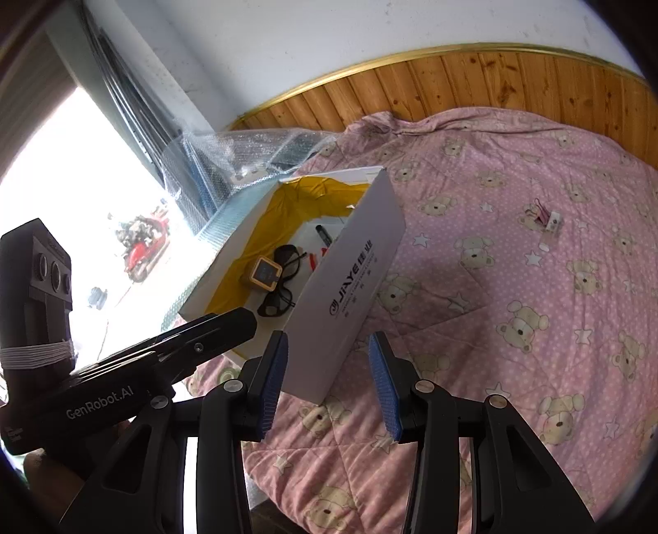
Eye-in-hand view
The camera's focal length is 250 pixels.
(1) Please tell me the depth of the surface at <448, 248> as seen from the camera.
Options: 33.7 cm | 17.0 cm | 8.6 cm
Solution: 33.7 cm
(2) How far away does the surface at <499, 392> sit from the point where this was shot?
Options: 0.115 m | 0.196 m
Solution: 0.196 m
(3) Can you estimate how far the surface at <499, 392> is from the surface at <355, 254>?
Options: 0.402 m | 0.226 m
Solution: 0.226 m
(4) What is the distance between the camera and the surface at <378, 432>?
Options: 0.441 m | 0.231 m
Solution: 0.231 m
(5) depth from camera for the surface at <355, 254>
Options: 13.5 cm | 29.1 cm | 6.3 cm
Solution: 29.1 cm
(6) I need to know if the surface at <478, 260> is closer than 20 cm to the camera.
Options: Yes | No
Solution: No
